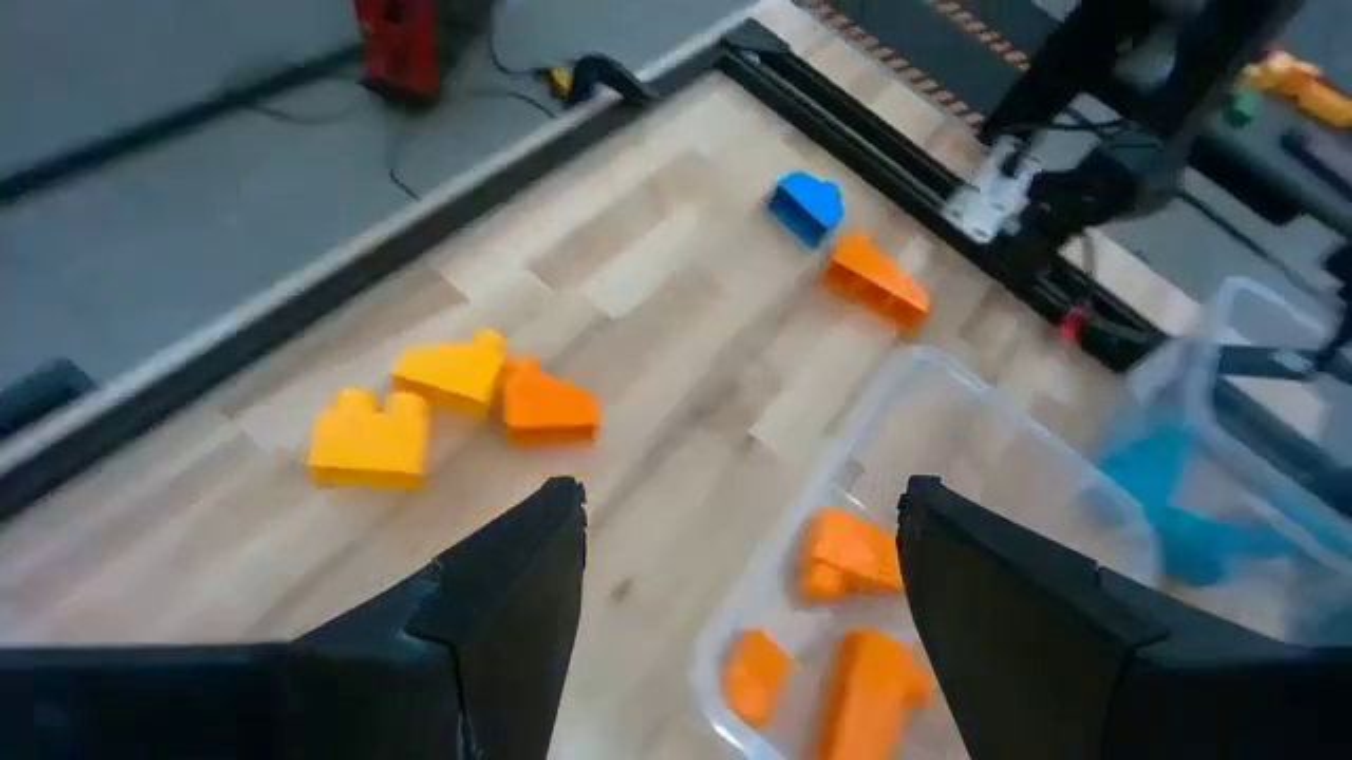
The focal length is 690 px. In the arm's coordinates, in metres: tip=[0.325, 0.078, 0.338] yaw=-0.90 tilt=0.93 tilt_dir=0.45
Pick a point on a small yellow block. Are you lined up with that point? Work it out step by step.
Small yellow block: at (368, 442)
Where the gripper would land if lowered straight down: (533, 717)
Error right in the picture: about -0.118 m
Error up in the picture: about 0.146 m
Picture right, in the arm's axes = (cos(yaw), sin(yaw)) = (cos(-0.90), sin(-0.90)) = (0.622, -0.783)
Picture up, in the arm's axes = (-sin(yaw), cos(yaw)) = (0.783, 0.622)
Move = error right * picture right + error up * picture up = -0.118 * (0.622, -0.783) + 0.146 * (0.783, 0.622) = (0.041, 0.183) m
Goal = tip + move = (0.325, 0.078) + (0.041, 0.183) = (0.366, 0.261) m
Distance to move = sqrt(0.041^2 + 0.183^2) = 0.188 m
Lined up (within 0.02 m)? 0.188 >= 0.02, so no
